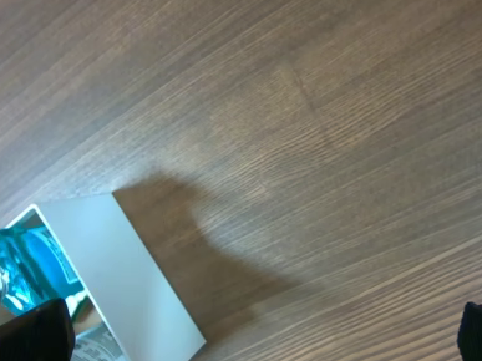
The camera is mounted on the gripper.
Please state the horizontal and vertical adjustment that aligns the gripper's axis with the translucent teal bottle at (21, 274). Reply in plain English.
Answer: Move 19.4 cm to the left and 12.6 cm down.
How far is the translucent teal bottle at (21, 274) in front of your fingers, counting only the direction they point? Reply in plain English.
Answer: Still 17.1 cm.
